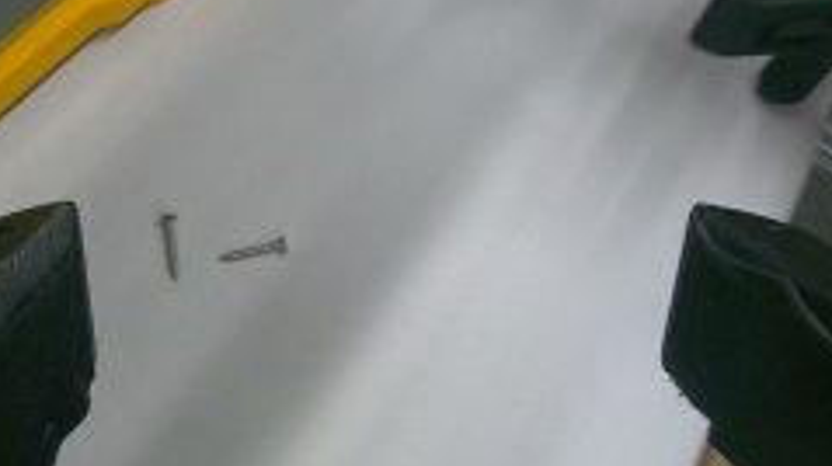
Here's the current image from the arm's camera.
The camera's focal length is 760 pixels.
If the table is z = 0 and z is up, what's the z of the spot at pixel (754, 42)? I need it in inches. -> 3.6 inches
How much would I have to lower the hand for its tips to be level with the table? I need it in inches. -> 6.2 inches
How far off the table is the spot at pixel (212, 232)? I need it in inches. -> 0.0 inches
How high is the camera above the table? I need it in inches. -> 10.0 inches
